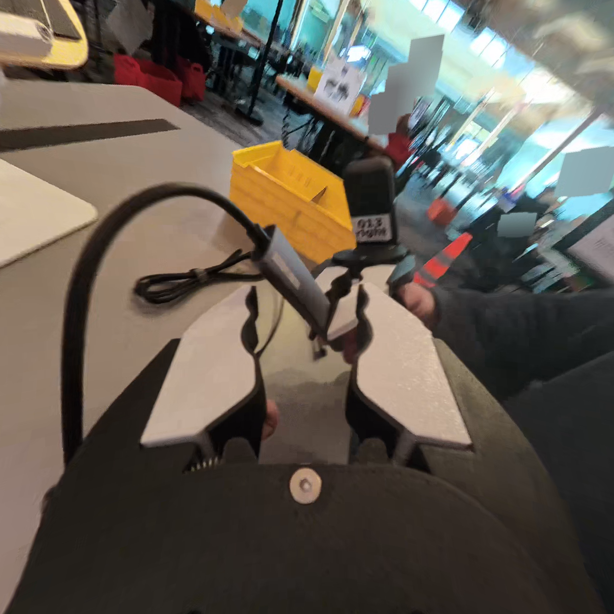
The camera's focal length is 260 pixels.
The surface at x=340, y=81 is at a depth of 1.6 m.
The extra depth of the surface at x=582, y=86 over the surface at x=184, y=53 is 1.3 m.
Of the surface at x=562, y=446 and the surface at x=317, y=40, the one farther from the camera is the surface at x=317, y=40.
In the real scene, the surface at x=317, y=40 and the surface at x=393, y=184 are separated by 6.5 m, point to point.
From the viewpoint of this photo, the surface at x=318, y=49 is 4.7 m away.
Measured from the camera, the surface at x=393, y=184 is 0.2 m away.
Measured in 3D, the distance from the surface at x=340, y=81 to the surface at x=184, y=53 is 2.3 m.
